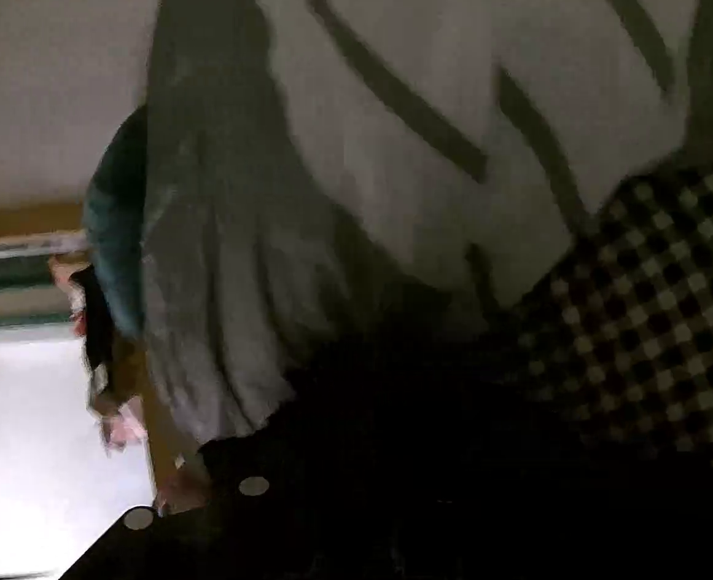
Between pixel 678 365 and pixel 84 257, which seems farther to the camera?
pixel 84 257

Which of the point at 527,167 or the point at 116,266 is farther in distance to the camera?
the point at 116,266

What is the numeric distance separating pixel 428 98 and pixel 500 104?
0.025 meters

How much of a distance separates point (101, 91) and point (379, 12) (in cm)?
91.7

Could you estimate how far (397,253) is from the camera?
163 mm

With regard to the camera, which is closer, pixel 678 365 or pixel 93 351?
pixel 678 365

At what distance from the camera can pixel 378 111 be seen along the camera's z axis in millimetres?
124

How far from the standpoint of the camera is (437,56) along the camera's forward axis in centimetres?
10.5

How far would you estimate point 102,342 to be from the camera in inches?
37.68

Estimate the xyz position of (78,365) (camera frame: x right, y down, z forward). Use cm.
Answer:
(-172.5, 41.9, 185.4)

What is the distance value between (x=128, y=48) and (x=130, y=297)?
0.573m

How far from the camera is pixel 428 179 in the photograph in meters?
0.136

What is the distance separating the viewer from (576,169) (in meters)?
0.121

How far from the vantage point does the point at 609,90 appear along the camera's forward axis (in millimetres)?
94

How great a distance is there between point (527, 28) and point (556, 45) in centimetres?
1.1

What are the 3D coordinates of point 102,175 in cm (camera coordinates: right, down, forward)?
(-46.8, -22.5, 56.6)

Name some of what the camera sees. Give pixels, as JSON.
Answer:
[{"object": "checked sheet", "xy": [691, 329]}]

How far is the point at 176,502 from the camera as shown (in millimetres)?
646
